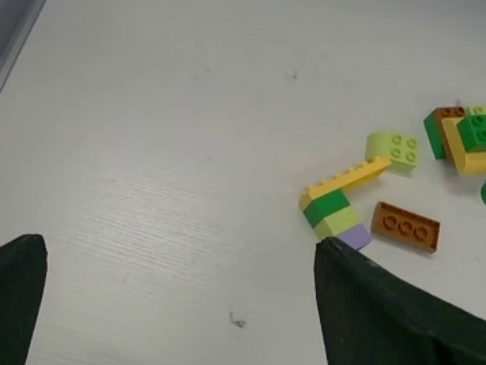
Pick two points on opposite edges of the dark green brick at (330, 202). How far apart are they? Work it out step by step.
Physical size ≈ 4.0 cm
Opposite edges: (307, 217), (344, 194)
Size in the image = √((344 - 307)² + (217 - 194)²) = 44 px
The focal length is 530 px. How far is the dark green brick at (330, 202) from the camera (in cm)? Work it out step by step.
Distance from the camera = focal length × physical size / size in the image = 530 × 4.0 / 44 = 48.2 cm
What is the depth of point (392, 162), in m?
0.535
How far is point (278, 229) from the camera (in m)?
0.507
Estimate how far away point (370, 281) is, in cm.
10.6
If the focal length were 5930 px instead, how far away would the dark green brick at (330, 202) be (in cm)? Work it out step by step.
Distance from the camera = focal length × physical size / size in the image = 5930 × 4.0 / 44 = 539.1 cm
